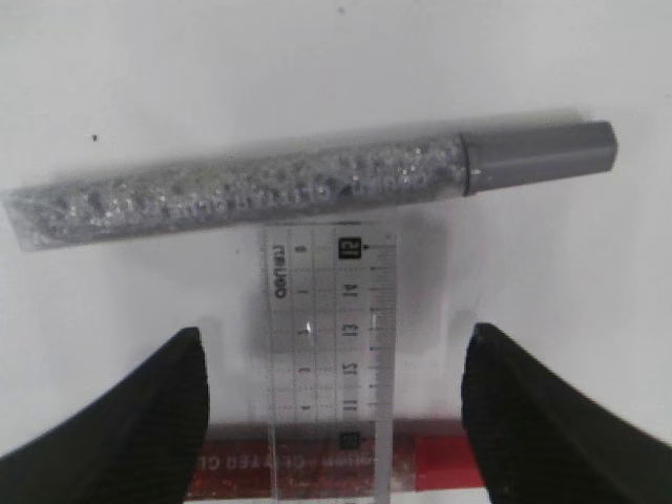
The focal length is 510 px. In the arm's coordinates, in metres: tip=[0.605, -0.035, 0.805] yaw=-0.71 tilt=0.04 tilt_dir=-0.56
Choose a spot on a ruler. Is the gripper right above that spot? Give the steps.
Ruler: at (331, 316)
Spot straight below the gripper: (333, 340)
Gap right in the picture ≈ -0.001 m
Gap up in the picture ≈ 0.007 m
Picture right, in the arm's axes = (cos(yaw), sin(yaw)) = (cos(-0.71), sin(-0.71)) = (0.758, -0.652)
Picture up, in the arm's axes = (-sin(yaw), cos(yaw)) = (0.652, 0.758)
Move = gap right × picture right + gap up × picture up = -0.001 × (0.758, -0.652) + 0.007 × (0.652, 0.758) = (0.004, 0.006) m
Goal = tip + move = (0.605, -0.035) + (0.004, 0.006) = (0.609, -0.029) m
Distance to move = √(0.004² + 0.006²) = 0.007 m
Lined up (within 0.02 m)? 0.007 < 0.02, so yes
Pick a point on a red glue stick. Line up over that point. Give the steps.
Red glue stick: at (316, 466)
Spot straight below the gripper: (333, 340)
Gap right in the picture ≈ -0.005 m
Gap up in the picture ≈ -0.036 m
Picture right, in the arm's axes = (cos(yaw), sin(yaw)) = (cos(-0.71), sin(-0.71)) = (0.758, -0.652)
Picture up, in the arm's axes = (-sin(yaw), cos(yaw)) = (0.652, 0.758)
Move = gap right × picture right + gap up × picture up = -0.005 × (0.758, -0.652) + (-0.036) × (0.652, 0.758) = (-0.027, -0.024) m
Goal = tip + move = (0.605, -0.035) + (-0.027, -0.024) = (0.578, -0.059) m
Distance to move = √((-0.027)² + (-0.024)²) = 0.036 m
Lined up to begin with (within 0.02 m)? 0.036 ≥ 0.02, so no
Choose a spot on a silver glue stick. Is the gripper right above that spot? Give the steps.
Silver glue stick: at (264, 189)
Spot straight below the gripper: (333, 340)
Gap right in the picture ≈ -0.014 m
Gap up in the picture ≈ 0.037 m
Picture right, in the arm's axes = (cos(yaw), sin(yaw)) = (cos(-0.71), sin(-0.71)) = (0.758, -0.652)
Picture up, in the arm's axes = (-sin(yaw), cos(yaw)) = (0.652, 0.758)
Move = gap right × picture right + gap up × picture up = -0.014 × (0.758, -0.652) + 0.037 × (0.652, 0.758) = (0.014, 0.037) m
Goal = tip + move = (0.605, -0.035) + (0.014, 0.037) = (0.619, 0.002) m
Distance to move = √(0.014² + 0.037²) = 0.040 m
Lined up (within 0.02 m)? 0.040 ≥ 0.02, so no
